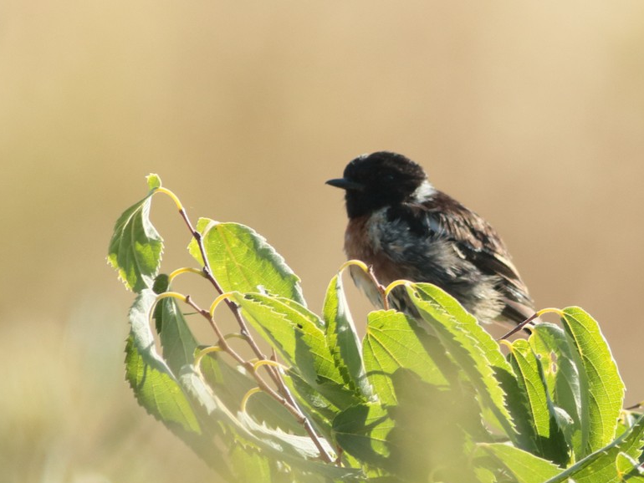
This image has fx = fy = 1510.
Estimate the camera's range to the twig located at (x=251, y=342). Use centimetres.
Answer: about 75.6 centimetres
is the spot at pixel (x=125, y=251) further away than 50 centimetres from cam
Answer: yes
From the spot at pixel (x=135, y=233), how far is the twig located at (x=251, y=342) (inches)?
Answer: about 3.5 inches
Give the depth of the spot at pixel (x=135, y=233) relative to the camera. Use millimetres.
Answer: about 785 millimetres
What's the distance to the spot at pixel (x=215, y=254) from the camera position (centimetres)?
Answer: about 78.4 centimetres
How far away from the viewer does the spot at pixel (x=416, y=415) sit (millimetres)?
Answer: about 746 millimetres
